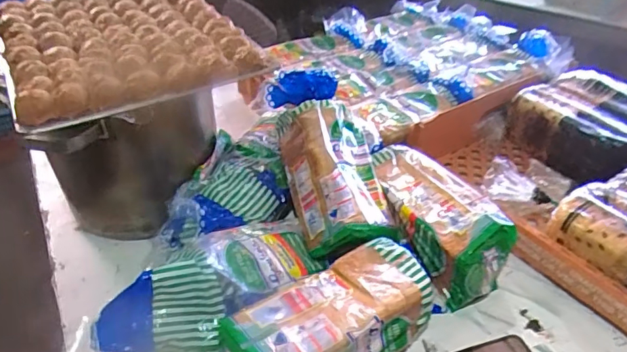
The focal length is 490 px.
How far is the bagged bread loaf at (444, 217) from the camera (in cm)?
77.6
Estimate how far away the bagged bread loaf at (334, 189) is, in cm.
80.5
